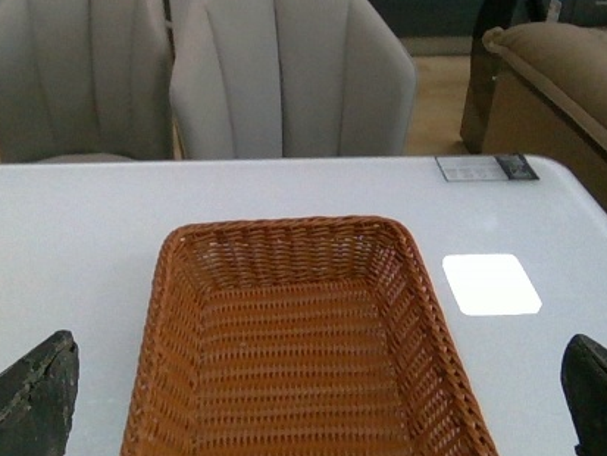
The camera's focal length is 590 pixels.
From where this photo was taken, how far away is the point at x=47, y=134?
The point at x=47, y=134 sits about 142.0cm away.

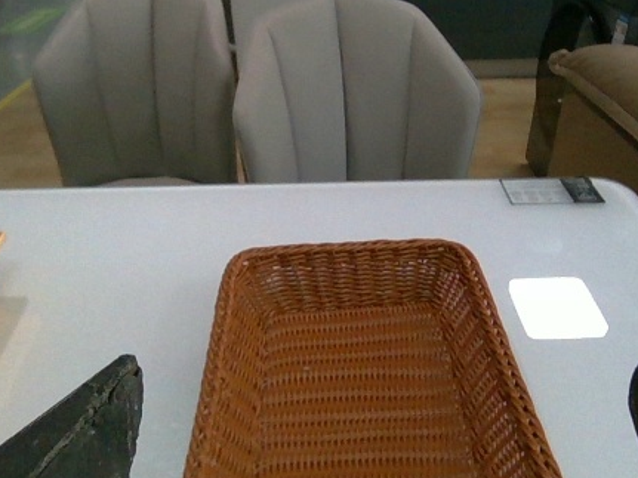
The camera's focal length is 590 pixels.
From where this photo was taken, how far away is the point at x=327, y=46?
The point at x=327, y=46 sits about 113.6cm away.

